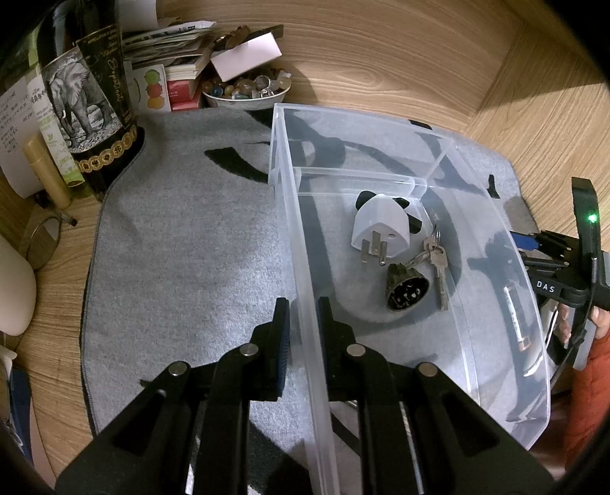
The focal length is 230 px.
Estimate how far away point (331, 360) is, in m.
0.073
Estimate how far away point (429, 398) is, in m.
0.051
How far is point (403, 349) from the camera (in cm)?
14.4
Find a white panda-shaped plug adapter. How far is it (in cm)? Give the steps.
Pixel: (380, 232)
Endpoints: (378, 257), (386, 195)
Span in the image = √((386 − 378)² + (257 − 195)²) = 63 px
Physical span ≈ 4.4 cm
Depth = focal length × physical span ÷ span in the image = 230 × 4.4 ÷ 63 = 16.1 cm
